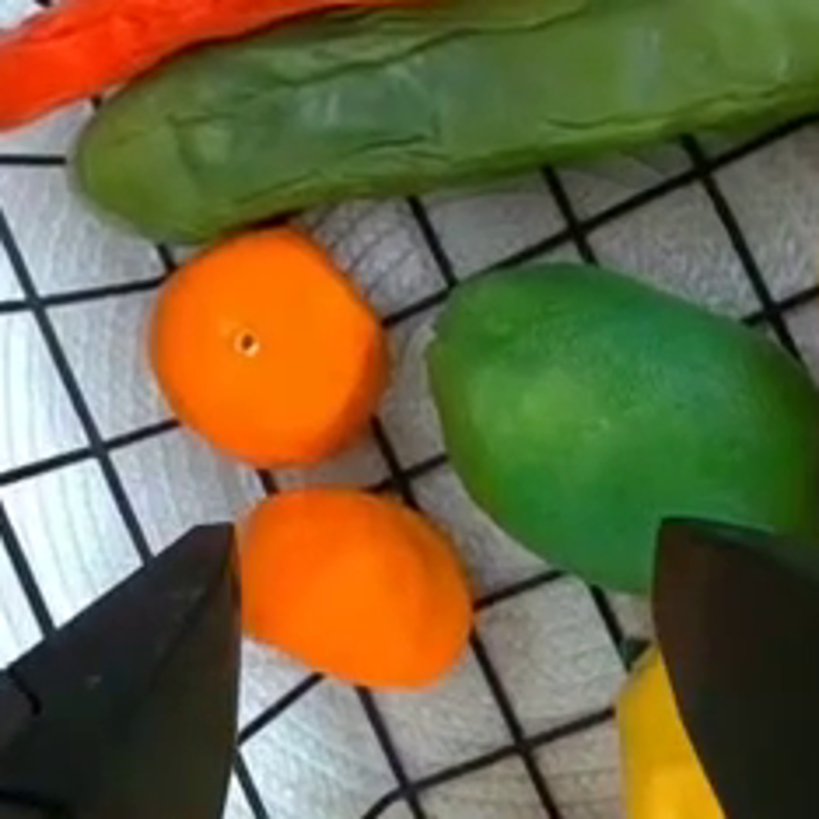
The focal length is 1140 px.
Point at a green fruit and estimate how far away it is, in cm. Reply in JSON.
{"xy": [631, 418], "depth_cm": 16.9}
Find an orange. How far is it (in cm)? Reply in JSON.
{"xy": [267, 341], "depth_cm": 19.3}
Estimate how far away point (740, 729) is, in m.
0.088
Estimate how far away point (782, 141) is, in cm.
20.4
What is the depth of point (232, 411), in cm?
19.6
